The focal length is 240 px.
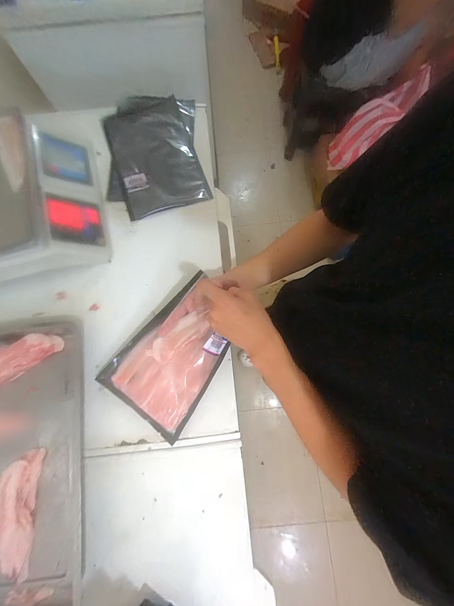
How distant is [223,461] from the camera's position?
47.4 centimetres

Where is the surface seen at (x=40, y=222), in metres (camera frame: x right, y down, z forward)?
(-0.359, -0.155, 0.465)

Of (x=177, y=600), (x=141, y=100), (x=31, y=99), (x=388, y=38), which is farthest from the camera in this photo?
(x=388, y=38)

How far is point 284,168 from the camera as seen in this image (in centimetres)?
183.1

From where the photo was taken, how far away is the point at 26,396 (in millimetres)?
483

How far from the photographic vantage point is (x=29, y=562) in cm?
41.4

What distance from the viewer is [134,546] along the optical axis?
1.433 ft

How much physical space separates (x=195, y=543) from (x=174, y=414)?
8.92 inches

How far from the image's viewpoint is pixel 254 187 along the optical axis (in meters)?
1.74

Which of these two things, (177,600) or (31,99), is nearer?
(177,600)

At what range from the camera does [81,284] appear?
0.53m

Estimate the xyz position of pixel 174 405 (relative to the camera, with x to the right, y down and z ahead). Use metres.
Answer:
(-0.102, 0.197, 0.467)

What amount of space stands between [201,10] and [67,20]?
0.41 m

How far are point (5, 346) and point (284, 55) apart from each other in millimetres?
2805

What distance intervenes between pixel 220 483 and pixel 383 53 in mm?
1718

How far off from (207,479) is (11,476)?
0.36 m

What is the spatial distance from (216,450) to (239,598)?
241mm

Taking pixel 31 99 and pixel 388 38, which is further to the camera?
pixel 388 38

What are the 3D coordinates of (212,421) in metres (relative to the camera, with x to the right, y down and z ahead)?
(-0.029, 0.238, 0.487)

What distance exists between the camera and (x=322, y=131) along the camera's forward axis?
1820 mm

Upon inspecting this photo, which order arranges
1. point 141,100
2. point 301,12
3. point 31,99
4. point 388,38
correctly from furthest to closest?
point 301,12, point 388,38, point 31,99, point 141,100

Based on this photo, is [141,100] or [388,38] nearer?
[141,100]

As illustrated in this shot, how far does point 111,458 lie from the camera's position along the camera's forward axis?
0.47 meters
